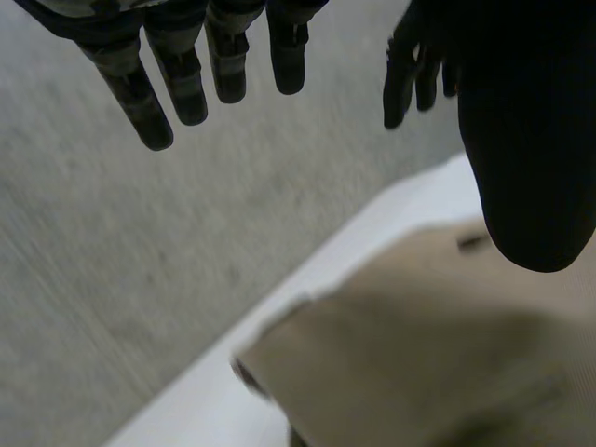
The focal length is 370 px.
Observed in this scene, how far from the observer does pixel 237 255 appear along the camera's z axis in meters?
0.649

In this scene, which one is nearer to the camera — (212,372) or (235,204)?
(212,372)

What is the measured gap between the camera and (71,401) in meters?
0.486

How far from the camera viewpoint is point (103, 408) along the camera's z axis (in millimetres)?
503

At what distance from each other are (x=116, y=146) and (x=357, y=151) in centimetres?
50.9

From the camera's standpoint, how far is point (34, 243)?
0.497m

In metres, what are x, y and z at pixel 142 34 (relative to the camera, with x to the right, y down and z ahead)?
(-0.271, -0.331, 0.626)

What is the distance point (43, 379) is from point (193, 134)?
0.429 metres

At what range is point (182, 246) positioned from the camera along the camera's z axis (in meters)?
0.601

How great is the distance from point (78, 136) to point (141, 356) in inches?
13.56

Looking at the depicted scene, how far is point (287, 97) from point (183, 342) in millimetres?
522

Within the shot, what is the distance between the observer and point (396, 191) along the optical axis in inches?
30.87

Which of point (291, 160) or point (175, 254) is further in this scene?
point (291, 160)

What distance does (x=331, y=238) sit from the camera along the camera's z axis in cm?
76.4

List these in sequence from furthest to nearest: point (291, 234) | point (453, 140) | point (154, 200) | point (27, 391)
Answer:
point (453, 140) > point (291, 234) > point (154, 200) > point (27, 391)

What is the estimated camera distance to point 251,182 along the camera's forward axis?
69.1 cm

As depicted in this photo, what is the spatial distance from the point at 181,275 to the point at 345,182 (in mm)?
407

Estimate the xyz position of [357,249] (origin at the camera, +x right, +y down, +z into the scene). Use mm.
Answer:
(94, 36, 589)

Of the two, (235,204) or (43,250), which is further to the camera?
(235,204)

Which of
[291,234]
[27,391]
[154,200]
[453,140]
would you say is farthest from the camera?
[453,140]

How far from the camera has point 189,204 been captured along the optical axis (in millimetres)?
621

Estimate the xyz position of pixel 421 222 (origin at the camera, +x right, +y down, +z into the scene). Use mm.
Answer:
(174, -6, 518)

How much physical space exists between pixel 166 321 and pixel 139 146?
285 mm
